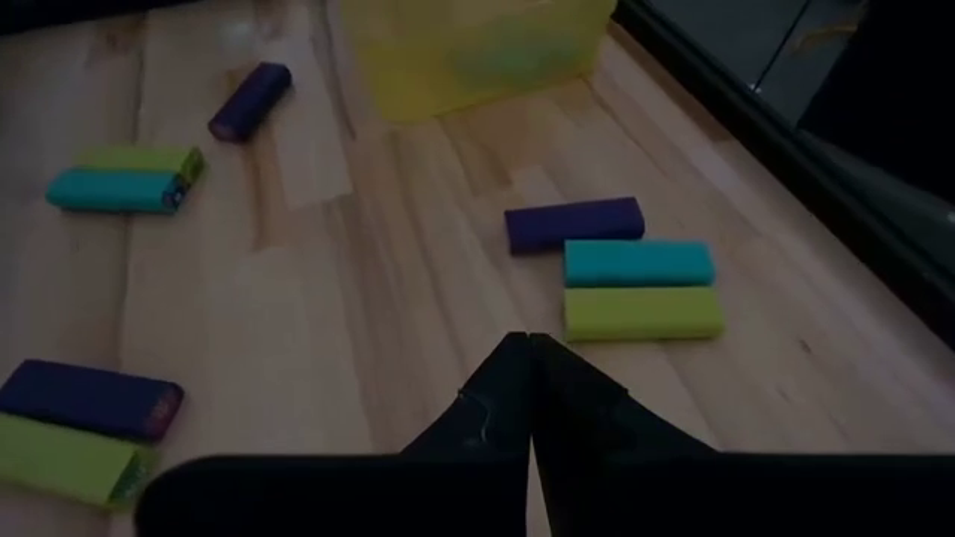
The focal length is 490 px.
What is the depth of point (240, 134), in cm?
32.9
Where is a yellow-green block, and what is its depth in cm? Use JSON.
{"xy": [648, 312], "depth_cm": 23.2}
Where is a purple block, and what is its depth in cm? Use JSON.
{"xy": [605, 218], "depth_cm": 26.7}
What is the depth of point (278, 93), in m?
0.357
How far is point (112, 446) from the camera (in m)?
0.202
